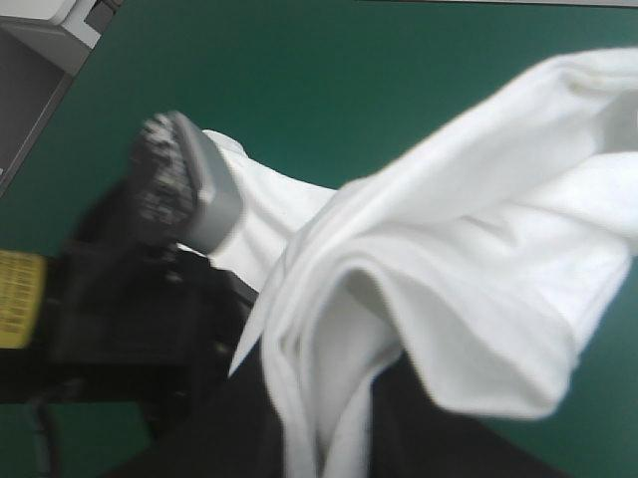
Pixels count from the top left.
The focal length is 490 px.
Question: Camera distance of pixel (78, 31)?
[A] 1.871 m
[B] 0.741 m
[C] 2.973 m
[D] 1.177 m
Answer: D

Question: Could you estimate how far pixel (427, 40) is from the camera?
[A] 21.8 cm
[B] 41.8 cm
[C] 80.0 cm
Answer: B

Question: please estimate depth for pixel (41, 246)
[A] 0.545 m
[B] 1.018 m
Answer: A

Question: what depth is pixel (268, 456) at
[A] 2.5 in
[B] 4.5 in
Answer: A

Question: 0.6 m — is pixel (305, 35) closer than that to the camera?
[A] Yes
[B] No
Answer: A

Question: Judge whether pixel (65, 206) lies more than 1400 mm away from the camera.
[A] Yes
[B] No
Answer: B

